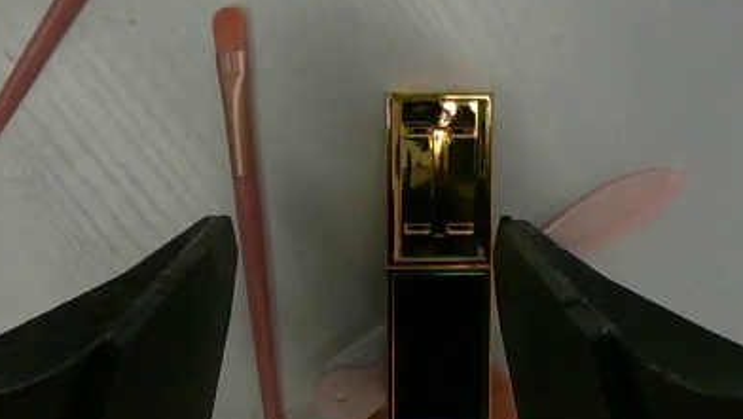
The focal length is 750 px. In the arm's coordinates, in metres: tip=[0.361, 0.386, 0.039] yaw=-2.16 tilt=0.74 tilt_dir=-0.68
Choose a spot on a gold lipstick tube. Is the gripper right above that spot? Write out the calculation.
Gold lipstick tube: pixel (440, 289)
Going straight down, the gripper lands at: (353, 198)
Gap right in the image ≈ 0.017 m
Gap up in the image ≈ -0.015 m
Image right, in the arm's axes = (cos(yaw), sin(yaw)) = (cos(-2.16), sin(-2.16)) = (-0.556, -0.831)
Image up, in the arm's axes = (-sin(yaw), cos(yaw)) = (0.831, -0.556)
Move = gap right * image right + gap up * image up = 0.017 * (-0.556, -0.831) + (-0.015) * (0.831, -0.556) = (-0.022, -0.006) m
Target = tip + move = (0.361, 0.386) + (-0.022, -0.006) = (0.339, 0.380) m
Length of the move = sqrt((-0.022)^2 + (-0.006)^2) = 0.023 m
Lined up (within 0.02 m)? 0.023 >= 0.02, so no
